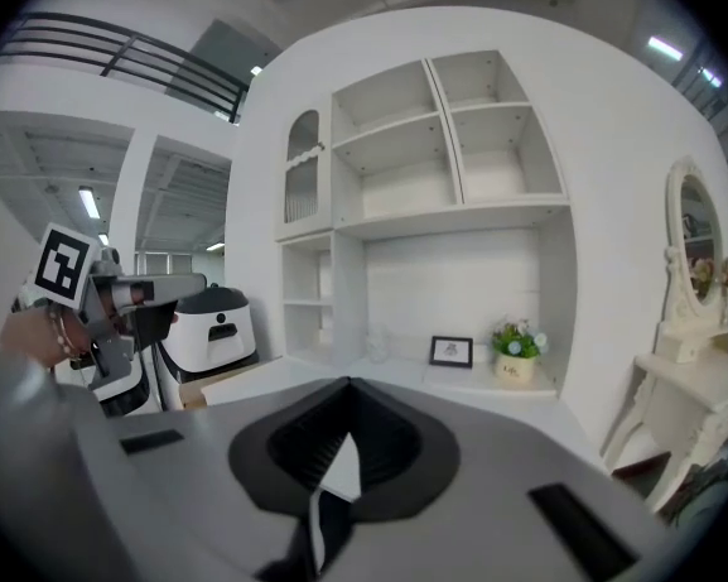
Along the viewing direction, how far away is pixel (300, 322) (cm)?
84.1 centimetres
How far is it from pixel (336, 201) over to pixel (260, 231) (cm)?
82.7 centimetres
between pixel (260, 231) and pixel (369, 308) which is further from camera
Pixel (260, 231)
